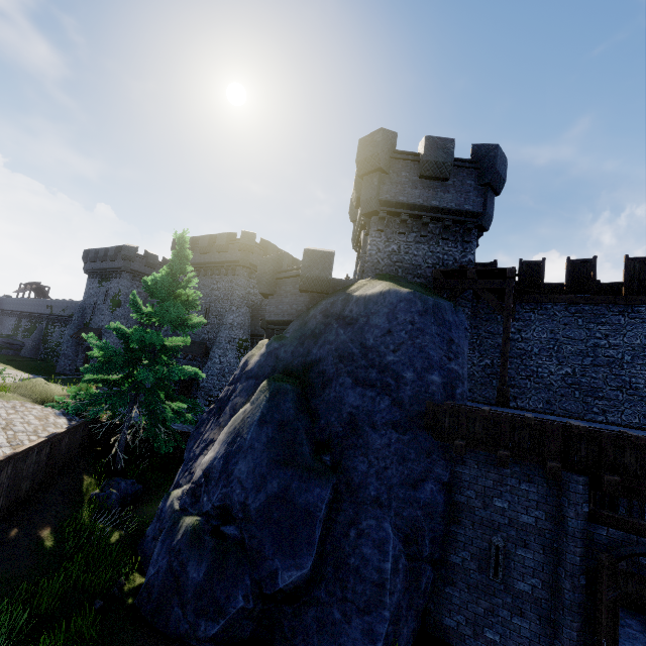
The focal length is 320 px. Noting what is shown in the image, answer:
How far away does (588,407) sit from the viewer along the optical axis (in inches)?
510

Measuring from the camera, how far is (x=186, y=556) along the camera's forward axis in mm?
7984

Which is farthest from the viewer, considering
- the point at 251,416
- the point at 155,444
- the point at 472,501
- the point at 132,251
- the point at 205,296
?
the point at 132,251

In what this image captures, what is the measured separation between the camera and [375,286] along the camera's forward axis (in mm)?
12734

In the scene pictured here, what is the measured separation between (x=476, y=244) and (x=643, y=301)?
6515mm

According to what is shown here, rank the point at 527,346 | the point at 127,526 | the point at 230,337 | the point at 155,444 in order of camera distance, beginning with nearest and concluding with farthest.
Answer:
the point at 127,526, the point at 155,444, the point at 527,346, the point at 230,337

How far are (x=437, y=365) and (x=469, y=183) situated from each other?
960 cm

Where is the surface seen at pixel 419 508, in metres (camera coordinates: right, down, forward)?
(2.50, 4.81, 8.38)

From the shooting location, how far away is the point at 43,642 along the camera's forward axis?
22.4ft

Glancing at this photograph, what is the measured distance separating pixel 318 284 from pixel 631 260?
44.1 ft

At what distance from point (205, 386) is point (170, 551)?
21.0m

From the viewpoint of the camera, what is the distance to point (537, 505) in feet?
25.4

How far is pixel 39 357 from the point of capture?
181 feet

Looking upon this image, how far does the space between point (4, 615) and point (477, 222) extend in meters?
19.3

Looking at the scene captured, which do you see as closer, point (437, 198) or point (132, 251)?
point (437, 198)

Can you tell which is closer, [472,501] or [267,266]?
[472,501]

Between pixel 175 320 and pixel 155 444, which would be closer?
pixel 155 444

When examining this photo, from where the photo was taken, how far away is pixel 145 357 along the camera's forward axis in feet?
48.6

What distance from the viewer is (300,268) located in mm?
15109

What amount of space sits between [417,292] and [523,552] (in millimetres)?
7644

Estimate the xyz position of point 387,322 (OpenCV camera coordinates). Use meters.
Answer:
(2.19, -0.02, 11.02)

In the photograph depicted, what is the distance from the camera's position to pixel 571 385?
1334 centimetres

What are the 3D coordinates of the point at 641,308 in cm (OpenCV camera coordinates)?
(1249, -57, 1267)
